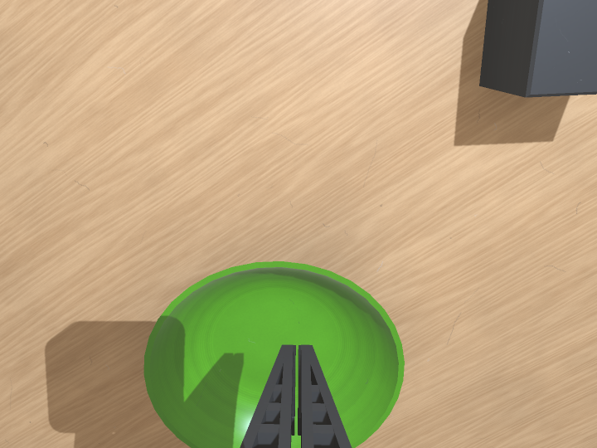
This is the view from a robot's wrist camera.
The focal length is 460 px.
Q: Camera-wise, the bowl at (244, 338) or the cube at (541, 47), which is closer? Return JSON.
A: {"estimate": "cube"}
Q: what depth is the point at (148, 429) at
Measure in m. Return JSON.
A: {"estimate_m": 0.285}
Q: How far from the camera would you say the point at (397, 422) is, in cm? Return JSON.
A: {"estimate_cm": 29.0}
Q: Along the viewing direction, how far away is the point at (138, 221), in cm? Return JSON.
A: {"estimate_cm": 23.3}
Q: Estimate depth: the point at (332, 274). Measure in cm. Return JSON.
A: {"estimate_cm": 21.3}
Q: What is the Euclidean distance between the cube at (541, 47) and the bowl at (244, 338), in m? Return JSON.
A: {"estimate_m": 0.196}
